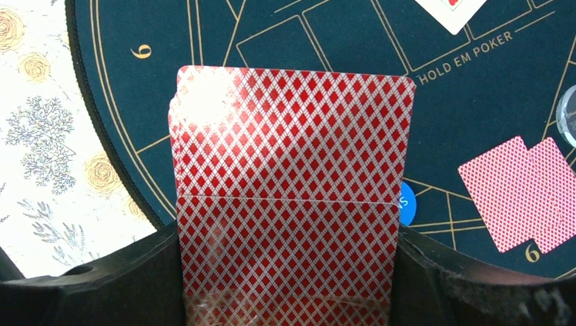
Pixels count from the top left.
Of point (523, 319) and point (443, 26), which is a longer way from the camera? Use a full sentence.
Of point (523, 319) and point (443, 26), the camera is farther from point (443, 26).

which one closer to camera, point (61, 227) or point (376, 110)? Use a full sentence.
In this photo, of point (61, 227) and point (376, 110), the one closer to the camera is point (376, 110).

Which object has the greater depth, point (318, 0) or point (426, 239)? Use a full sentence.
Of point (318, 0) and point (426, 239), the one sitting further away is point (318, 0).

